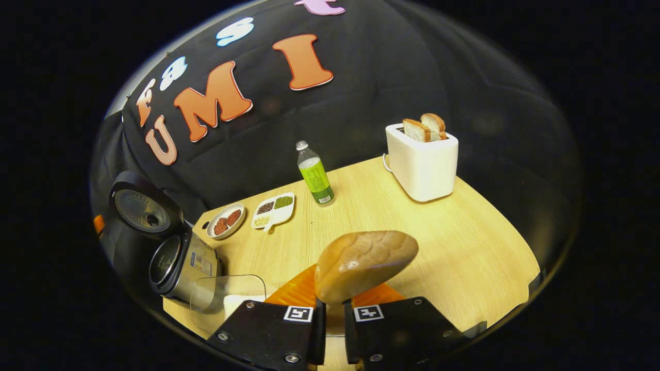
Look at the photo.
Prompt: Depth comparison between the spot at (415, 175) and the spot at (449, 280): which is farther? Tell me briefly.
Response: The spot at (415, 175).

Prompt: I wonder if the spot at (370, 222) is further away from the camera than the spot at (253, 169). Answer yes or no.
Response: No.

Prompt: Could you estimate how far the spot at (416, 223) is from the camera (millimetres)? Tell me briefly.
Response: About 320 mm.

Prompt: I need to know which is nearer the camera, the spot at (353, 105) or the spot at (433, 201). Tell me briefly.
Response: The spot at (433, 201) is closer to the camera.

